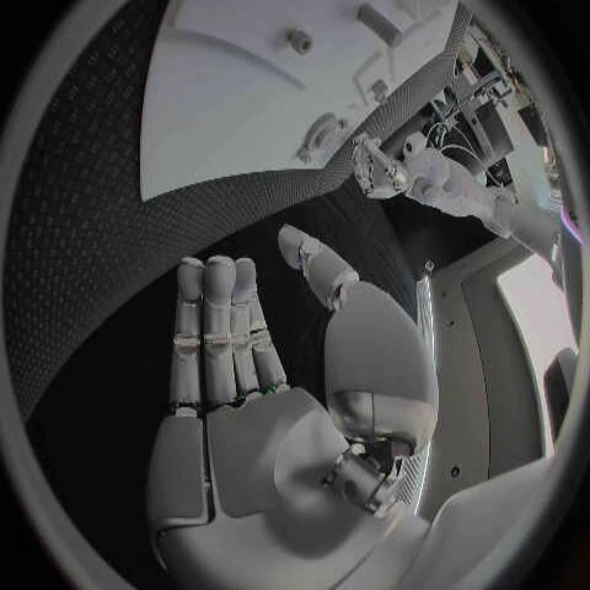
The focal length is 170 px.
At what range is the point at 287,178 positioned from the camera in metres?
0.304

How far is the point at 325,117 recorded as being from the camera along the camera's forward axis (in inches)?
7.10

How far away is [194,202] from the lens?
0.166m

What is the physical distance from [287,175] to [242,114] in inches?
7.44

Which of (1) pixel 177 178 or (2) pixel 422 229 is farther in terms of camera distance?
(2) pixel 422 229

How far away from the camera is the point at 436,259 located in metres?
2.026

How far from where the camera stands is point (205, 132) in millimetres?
102

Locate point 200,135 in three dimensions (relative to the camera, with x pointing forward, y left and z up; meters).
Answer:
(0.101, 0.075, 0.106)

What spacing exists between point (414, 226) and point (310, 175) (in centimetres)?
252.2

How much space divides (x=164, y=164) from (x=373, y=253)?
1.787 m

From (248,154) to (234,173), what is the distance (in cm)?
2.7

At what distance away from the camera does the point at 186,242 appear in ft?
0.705

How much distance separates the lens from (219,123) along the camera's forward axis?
0.341 feet

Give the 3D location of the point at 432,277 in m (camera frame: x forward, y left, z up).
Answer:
(2.163, -2.367, 0.232)

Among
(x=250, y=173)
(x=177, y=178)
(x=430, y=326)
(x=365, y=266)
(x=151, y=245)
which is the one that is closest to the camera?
(x=177, y=178)

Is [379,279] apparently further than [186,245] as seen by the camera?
Yes

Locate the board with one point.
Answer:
(235, 111)

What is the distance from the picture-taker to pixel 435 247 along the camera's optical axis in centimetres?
195.4
